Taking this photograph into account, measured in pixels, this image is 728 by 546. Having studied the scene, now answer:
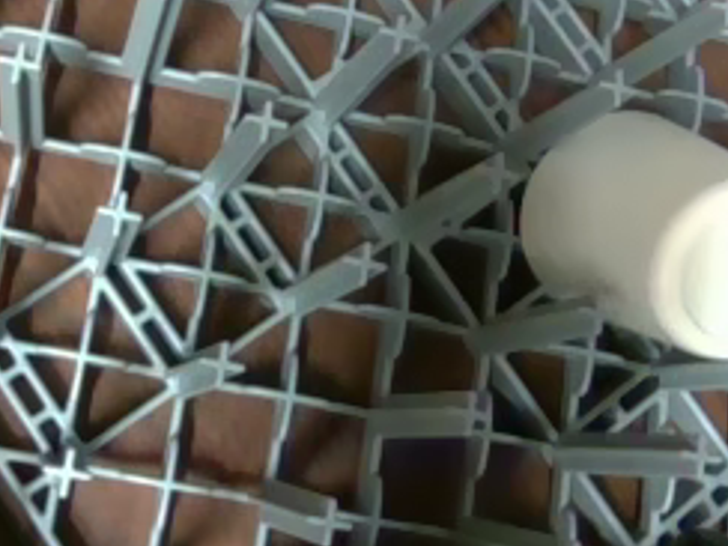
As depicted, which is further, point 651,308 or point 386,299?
point 386,299

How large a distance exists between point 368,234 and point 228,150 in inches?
2.71

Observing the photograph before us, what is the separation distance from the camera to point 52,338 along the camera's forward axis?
0.341 metres

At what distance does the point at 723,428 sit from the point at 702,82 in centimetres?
14.4

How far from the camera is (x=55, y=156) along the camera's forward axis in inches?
13.85

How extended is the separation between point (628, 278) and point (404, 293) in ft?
0.291

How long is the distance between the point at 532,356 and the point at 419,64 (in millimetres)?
126

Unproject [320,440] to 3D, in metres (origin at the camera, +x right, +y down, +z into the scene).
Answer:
(-0.018, 0.063, 0.374)

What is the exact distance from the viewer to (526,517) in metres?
0.393

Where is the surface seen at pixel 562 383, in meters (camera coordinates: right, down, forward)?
(0.075, 0.043, 0.404)

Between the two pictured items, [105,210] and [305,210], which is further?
[305,210]

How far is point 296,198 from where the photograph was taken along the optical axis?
1.229 feet

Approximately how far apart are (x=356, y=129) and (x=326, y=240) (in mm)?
47

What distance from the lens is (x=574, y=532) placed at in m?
0.393

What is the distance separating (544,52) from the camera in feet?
1.386

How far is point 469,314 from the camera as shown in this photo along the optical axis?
1.286ft

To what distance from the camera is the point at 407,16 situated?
40.5 centimetres

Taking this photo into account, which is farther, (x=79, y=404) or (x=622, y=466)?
(x=622, y=466)

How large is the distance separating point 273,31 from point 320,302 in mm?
109

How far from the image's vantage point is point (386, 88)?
39.9cm

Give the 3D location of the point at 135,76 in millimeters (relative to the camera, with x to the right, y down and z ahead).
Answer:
(-87, -75, 360)
